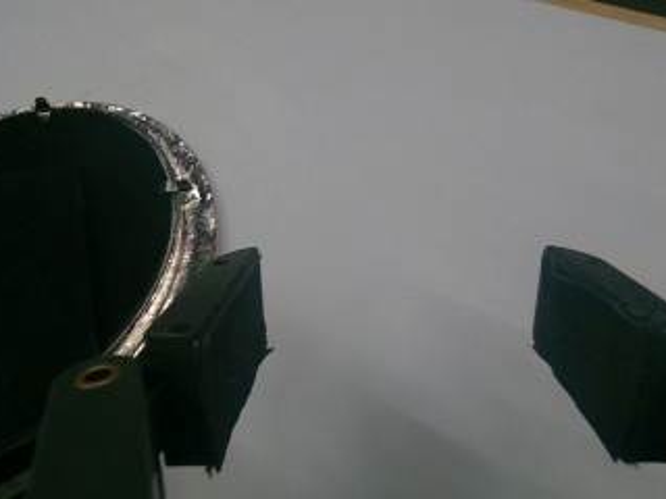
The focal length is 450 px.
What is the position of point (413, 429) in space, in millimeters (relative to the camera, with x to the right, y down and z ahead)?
(23, 51, 126)

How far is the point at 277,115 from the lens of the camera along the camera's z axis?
0.226 meters

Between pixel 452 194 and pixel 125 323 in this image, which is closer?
pixel 125 323

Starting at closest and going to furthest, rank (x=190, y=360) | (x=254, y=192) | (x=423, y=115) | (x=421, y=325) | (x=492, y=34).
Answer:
(x=190, y=360)
(x=421, y=325)
(x=254, y=192)
(x=423, y=115)
(x=492, y=34)

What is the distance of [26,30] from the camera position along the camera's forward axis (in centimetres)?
27.2

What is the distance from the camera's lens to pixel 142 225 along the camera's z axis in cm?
17.1

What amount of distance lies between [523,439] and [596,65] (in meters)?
0.255

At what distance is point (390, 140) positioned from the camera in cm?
21.6

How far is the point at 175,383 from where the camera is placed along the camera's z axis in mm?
67

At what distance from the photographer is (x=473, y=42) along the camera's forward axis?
292 mm

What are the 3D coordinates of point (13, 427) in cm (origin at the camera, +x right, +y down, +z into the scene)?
(-8.4, 4.7, 12.3)

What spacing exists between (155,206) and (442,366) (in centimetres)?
12.1

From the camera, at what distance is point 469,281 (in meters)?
0.161

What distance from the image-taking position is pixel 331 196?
7.43 inches

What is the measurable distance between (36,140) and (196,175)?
0.073 meters

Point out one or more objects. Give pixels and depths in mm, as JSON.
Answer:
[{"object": "dark oval dish", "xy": [34, 290], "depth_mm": 154}]

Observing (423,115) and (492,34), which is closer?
(423,115)

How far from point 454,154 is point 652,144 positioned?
0.352 feet
